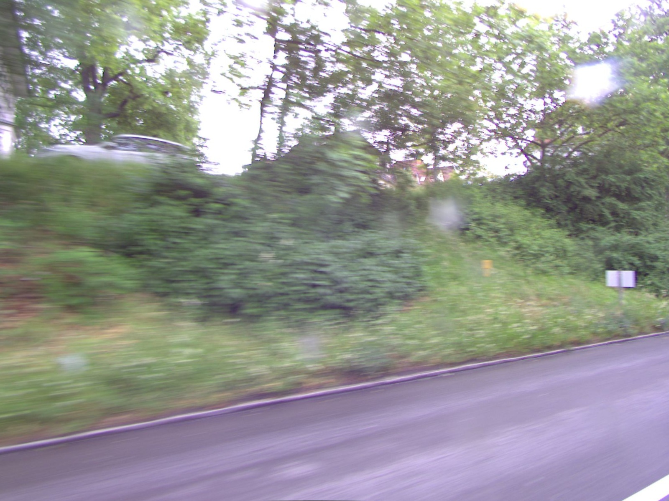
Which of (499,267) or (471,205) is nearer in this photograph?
(499,267)

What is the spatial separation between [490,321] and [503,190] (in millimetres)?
10873

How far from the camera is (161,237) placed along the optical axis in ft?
22.6

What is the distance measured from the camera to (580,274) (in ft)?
43.9

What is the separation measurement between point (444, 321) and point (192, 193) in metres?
5.37

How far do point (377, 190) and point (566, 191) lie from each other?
7.88m

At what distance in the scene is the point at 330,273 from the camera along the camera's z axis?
6.77 meters

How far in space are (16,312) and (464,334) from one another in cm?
671

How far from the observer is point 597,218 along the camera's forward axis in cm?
1631

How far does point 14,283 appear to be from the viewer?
5.95 meters

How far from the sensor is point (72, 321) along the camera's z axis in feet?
18.1

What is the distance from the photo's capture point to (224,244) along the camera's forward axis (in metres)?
7.07

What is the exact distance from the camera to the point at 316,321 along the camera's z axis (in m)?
6.43

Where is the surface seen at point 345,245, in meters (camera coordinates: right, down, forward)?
(0.20, -0.08, 7.47)

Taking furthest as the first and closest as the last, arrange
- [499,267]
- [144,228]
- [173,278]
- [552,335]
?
[499,267] > [552,335] > [144,228] > [173,278]

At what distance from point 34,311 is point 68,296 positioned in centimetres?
71

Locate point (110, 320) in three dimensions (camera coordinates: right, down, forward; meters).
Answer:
(-3.21, 0.96, 5.77)

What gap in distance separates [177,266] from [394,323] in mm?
3850

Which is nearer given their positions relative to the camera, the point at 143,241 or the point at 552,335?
the point at 143,241

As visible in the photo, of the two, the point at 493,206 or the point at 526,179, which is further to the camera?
the point at 526,179

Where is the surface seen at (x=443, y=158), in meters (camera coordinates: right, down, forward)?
(2.96, -2.43, 11.40)

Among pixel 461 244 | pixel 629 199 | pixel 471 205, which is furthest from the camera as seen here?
pixel 629 199

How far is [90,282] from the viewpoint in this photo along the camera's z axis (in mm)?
6177
